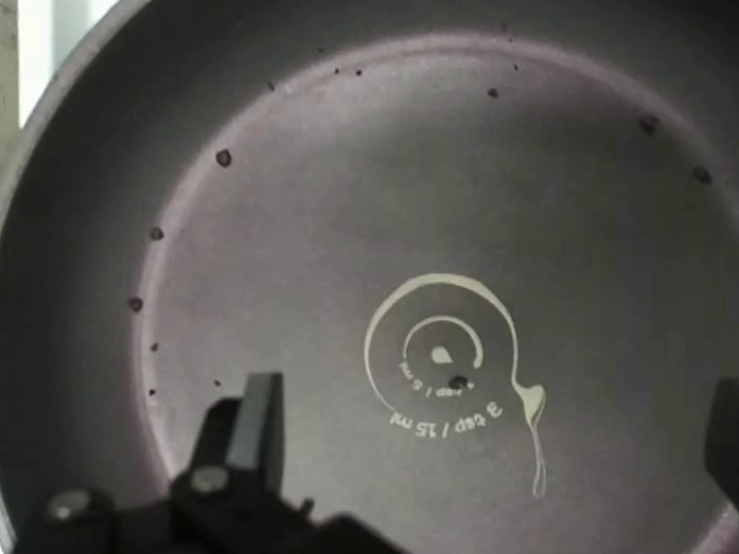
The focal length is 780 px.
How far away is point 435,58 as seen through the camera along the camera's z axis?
0.945ft

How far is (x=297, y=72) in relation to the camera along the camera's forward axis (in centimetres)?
28.7

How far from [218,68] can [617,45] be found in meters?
0.138

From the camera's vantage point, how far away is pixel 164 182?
0.925ft

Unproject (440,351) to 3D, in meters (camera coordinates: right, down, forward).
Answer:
(0.027, 0.028, 0.295)

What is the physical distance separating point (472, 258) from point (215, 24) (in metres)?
0.122

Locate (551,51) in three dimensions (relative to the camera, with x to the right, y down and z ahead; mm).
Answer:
(64, -80, 282)

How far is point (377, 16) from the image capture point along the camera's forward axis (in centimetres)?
28.0

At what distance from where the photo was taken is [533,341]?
290mm

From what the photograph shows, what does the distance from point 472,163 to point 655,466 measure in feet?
0.429

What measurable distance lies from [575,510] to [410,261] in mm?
112

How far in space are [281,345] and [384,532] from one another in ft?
0.270

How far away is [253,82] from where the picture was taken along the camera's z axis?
284 millimetres

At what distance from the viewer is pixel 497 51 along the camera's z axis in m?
0.285

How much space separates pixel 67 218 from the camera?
252 millimetres

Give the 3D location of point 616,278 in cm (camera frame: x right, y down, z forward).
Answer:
(9.0, 0.1, 28.6)

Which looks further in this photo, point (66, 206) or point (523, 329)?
point (523, 329)

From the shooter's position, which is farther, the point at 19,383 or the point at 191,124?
the point at 191,124

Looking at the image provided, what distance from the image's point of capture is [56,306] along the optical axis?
254 mm

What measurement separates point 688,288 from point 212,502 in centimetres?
22.4

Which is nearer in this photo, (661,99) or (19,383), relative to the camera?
(19,383)
